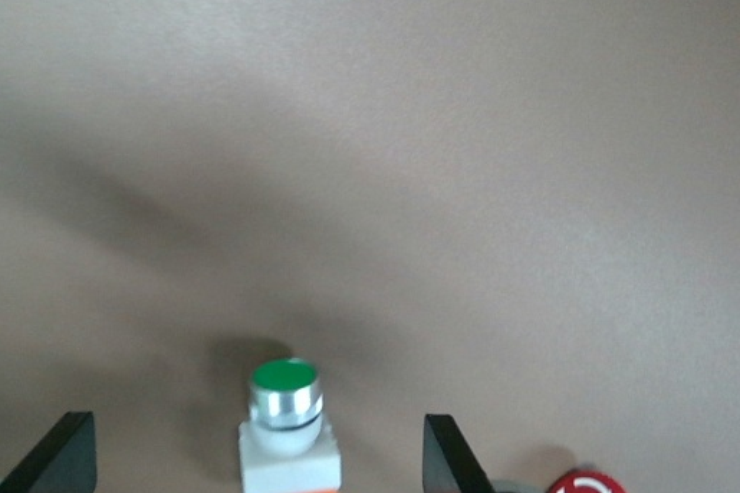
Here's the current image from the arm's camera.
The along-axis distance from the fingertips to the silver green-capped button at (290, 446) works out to 1.6 inches.
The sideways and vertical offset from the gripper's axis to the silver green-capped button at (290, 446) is 0.3 inches to the right and 1.1 inches down.
